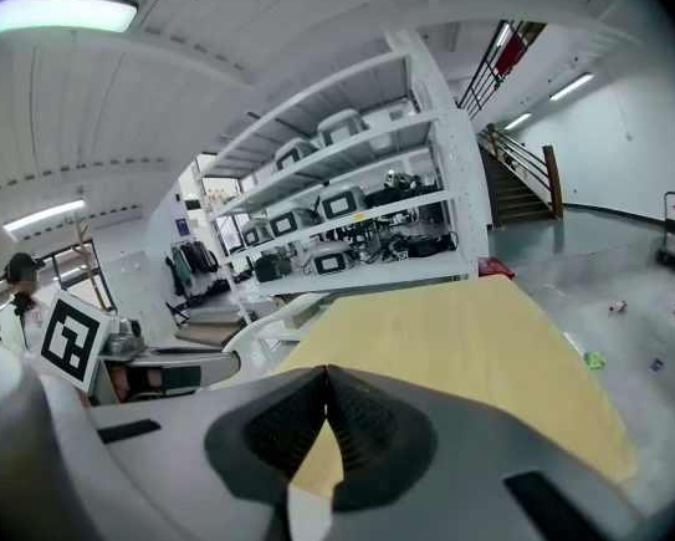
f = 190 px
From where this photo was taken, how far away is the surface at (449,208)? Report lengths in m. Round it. 1.36 meters from the camera.
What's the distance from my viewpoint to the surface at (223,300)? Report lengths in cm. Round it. 349 centimeters.
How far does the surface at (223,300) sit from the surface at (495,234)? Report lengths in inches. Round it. Looks like 208 inches.
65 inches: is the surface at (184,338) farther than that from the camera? yes
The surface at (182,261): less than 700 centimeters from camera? yes
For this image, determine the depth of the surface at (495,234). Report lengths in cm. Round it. It's 266 centimeters away.
